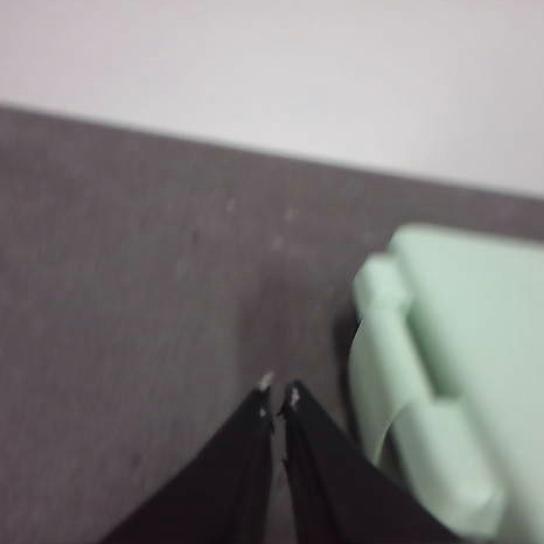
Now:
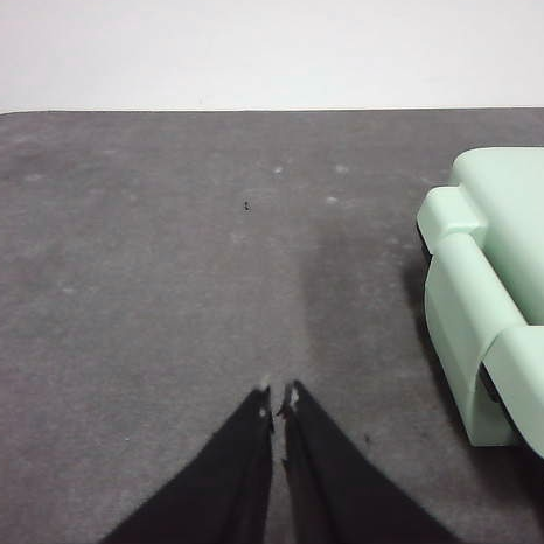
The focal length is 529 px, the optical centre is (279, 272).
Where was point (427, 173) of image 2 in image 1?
[369, 232]
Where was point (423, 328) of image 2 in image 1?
[344, 381]
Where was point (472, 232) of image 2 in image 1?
[398, 306]
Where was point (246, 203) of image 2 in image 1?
[196, 234]
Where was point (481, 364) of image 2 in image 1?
[390, 426]
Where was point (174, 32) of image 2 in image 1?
[150, 54]
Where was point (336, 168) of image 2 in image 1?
[286, 213]
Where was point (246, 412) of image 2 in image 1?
on the gripper
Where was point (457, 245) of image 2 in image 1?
[384, 313]
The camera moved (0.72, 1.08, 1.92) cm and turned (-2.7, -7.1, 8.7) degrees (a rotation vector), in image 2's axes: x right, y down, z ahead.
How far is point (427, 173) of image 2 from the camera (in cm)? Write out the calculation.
Match in image 1: (369, 232)
Lens distortion: small
Without the rotation = (369, 232) rotated by (2.7, 7.1, -8.7) degrees = (429, 187)
Shift in y = 187 - 173 = 14 px
Pixels from centre = 187 - 272 = -85 px
Depth = (focal length * move down - pixels from centre * move ahead) / shift = (529 * 1.08 - (-85) * 1.92) / 14 = (571.32 - (-163.2)) / 14 = 734.52 / 14 = 52.5 cm
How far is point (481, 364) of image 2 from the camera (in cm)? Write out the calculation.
Match in image 1: (390, 426)
Lens distortion: small
Without the rotation = (390, 426) rotated by (2.7, 7.1, -8.7) degrees = (480, 381)
Shift in y = 381 - 364 = 17 px
Pixels from centre = 381 - 272 = 109 px
Depth = (focal length * move down - pixels from centre * move ahead) / shift = (529 * 1.08 - 109 * 1.92) / 17 = (571.32 - 209.28) / 17 = 362.04 / 17 = 21.3 cm
